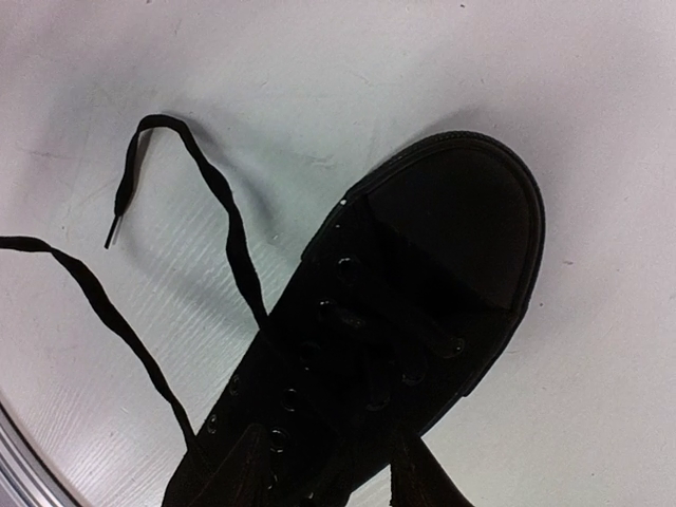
depth of the surface at (618, 152)
Give it in cm. Leave out the unit. Answer: 14.3
Depth of the surface at (569, 56) from the viewer? Give it in cm. Leave out the unit. Answer: 14.4
Depth estimate for the surface at (201, 264), please. Give it in cm. Leave out the unit. Answer: 17.2
How far apart, point to point, are the surface at (181, 225) and the surface at (488, 251)? Give it in cm. Leave out the unit. Answer: 14.1
Could you tell me how far apart the surface at (569, 56) and the surface at (618, 152) really are? Give it in cm. Leave out the unit. Answer: 5.7
